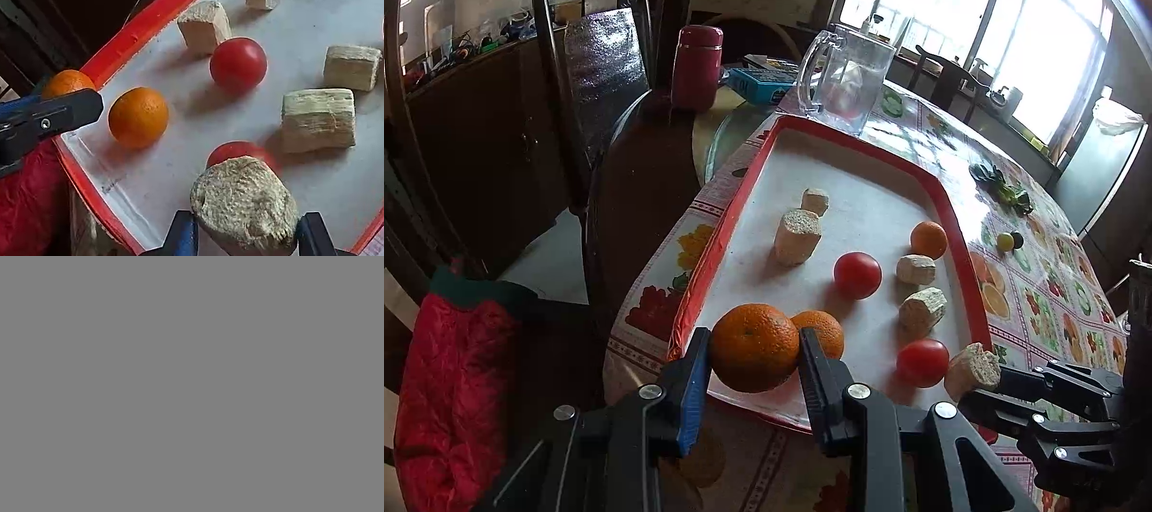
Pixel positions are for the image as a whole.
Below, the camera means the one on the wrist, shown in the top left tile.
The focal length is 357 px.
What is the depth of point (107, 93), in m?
0.24
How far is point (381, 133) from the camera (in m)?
0.17
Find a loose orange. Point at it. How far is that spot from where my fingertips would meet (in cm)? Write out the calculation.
Where the fingertips would meet: pixel (248, 227), depth ≈ 12.9 cm
Loose orange: pixel (138, 118), depth ≈ 18.5 cm
Forward = object depth - fingertip depth = 18.5 - 12.9 = 5.6 cm
Right of the fingertips ≈ -5.8 cm
Down from the fingertips ≈ -4.3 cm
Distance = sqrt(forward^2 + right^2 + down^2) = sqrt(5.6^2 + (-5.8)^2 + (-4.3)^2) = 9.1 cm
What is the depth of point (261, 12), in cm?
24.8
